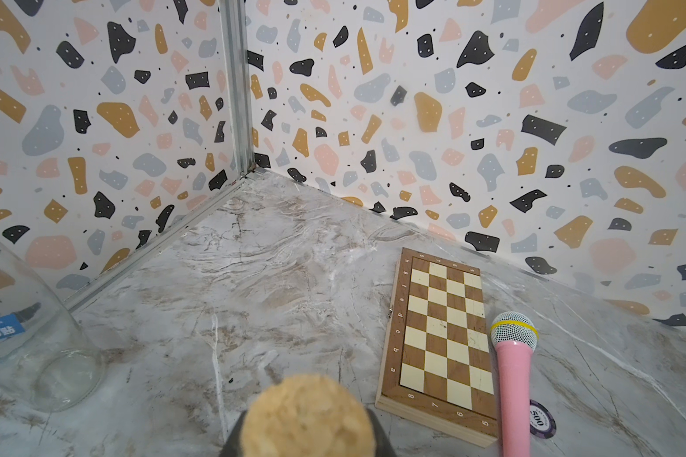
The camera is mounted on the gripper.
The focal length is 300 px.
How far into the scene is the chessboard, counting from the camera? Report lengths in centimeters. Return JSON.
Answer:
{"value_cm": 33.5}
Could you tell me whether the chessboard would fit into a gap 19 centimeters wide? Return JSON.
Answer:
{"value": true}
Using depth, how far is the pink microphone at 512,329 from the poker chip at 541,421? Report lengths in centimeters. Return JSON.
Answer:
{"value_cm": 9.8}
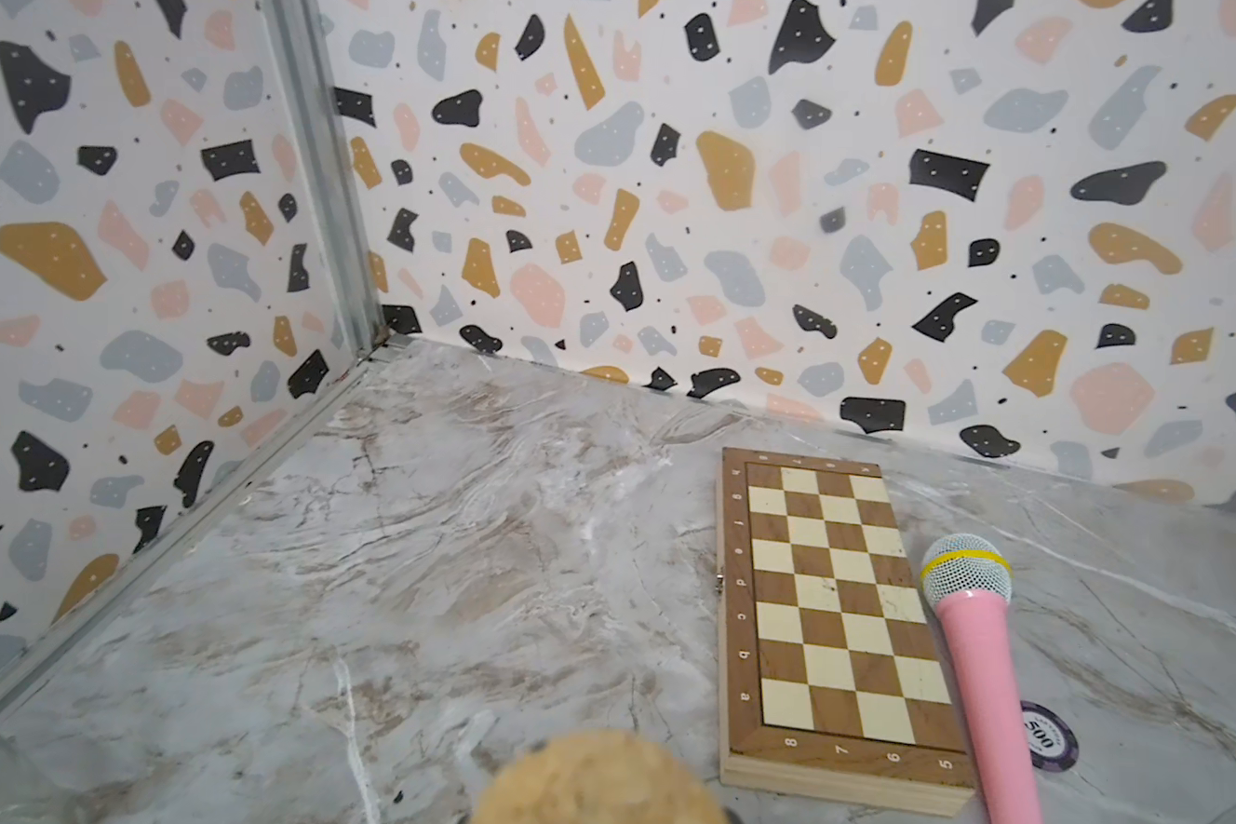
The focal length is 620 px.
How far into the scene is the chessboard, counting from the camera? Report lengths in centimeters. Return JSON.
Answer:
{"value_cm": 32.5}
